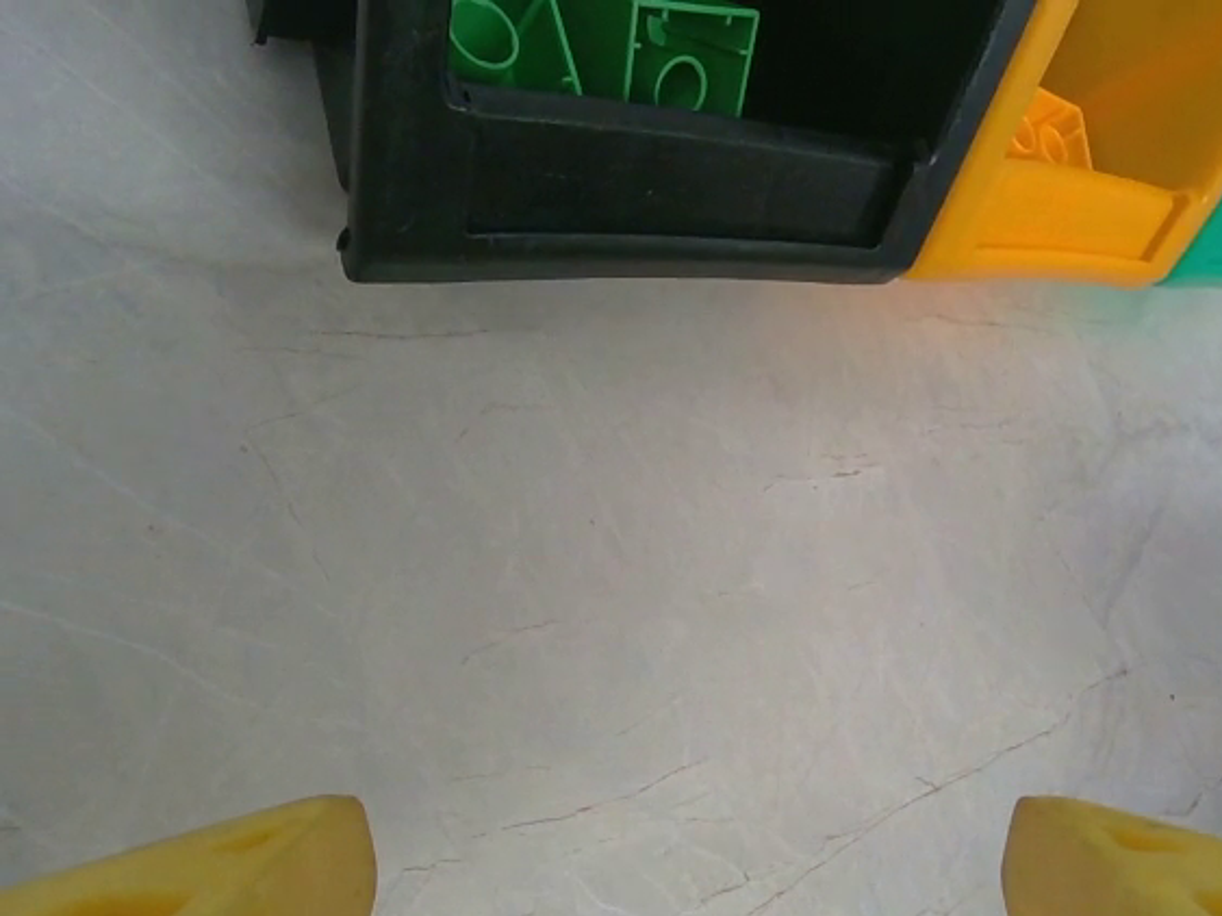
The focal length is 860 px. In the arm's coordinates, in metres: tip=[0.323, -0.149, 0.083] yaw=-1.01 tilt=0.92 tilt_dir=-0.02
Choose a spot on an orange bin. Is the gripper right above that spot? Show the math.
Orange bin: pixel (1131, 109)
Going straight down, the gripper lands at: (465, 817)
Error right in the picture ≈ 0.173 m
Error up in the picture ≈ 0.193 m
Picture right, in the arm's axes = (cos(yaw), sin(yaw)) = (cos(-1.01), sin(-1.01)) = (0.532, -0.847)
Picture up, in the arm's axes = (-sin(yaw), cos(yaw)) = (0.847, 0.532)
Move = error right × picture right + error up × picture up = 0.173 × (0.532, -0.847) + 0.193 × (0.847, 0.532) = (0.256, -0.044) m
Goal = tip + move = (0.323, -0.149) + (0.256, -0.044) = (0.579, -0.193) m
Length of the move = √(0.256² + (-0.044)²) = 0.260 m
Lined up (within 0.02 m)? 0.260 ≥ 0.02, so no
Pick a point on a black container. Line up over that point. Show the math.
Black container: pixel (474, 183)
Going straight down, the gripper lands at: (465, 817)
Error right in the picture ≈ -0.021 m
Error up in the picture ≈ 0.089 m
Picture right, in the arm's axes = (cos(yaw), sin(yaw)) = (cos(-1.01), sin(-1.01)) = (0.532, -0.847)
Picture up, in the arm's axes = (-sin(yaw), cos(yaw)) = (0.847, 0.532)
Move = error right × picture right + error up × picture up = -0.021 × (0.532, -0.847) + 0.089 × (0.847, 0.532) = (0.064, 0.065) m
Goal = tip + move = (0.323, -0.149) + (0.064, 0.065) = (0.387, -0.084) m
Length of the move = √(0.064² + 0.065²) = 0.091 m
Lined up before the move (within 0.02 m)? 0.091 ≥ 0.02, so no
